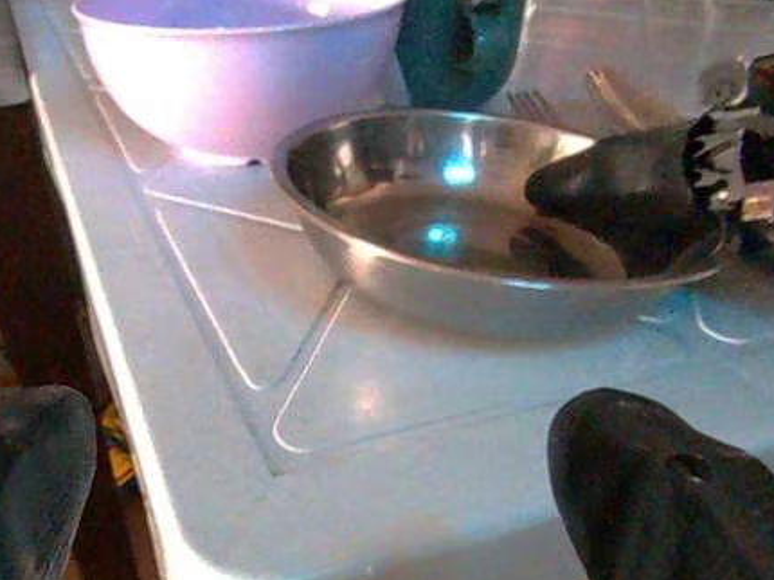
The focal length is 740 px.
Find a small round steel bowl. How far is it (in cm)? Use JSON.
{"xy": [407, 197], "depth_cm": 29.0}
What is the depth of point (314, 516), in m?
0.17
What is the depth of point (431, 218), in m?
0.28
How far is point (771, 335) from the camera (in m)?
0.23
